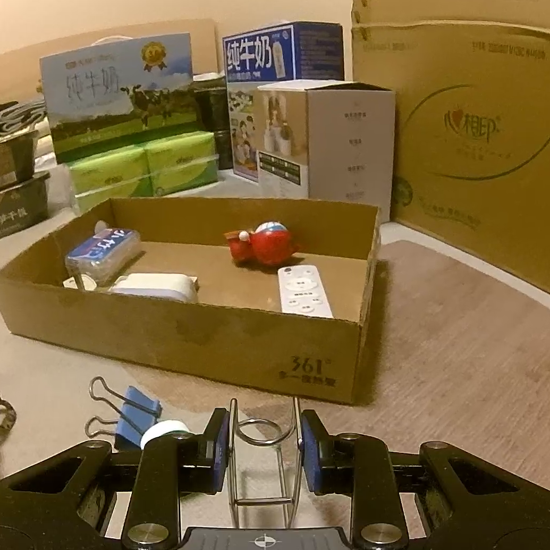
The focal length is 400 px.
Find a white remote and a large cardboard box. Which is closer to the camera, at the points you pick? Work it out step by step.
White remote: pixel (302, 290), depth ≈ 34.4 cm
Large cardboard box: pixel (529, 72), depth ≈ 26.2 cm
Compare the depths: 26.2 < 34.4
Closer to the camera: large cardboard box
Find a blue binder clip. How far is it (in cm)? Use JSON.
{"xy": [136, 412], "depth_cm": 24.3}
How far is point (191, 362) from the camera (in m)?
0.276
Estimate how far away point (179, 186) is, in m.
0.661
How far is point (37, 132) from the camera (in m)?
0.574
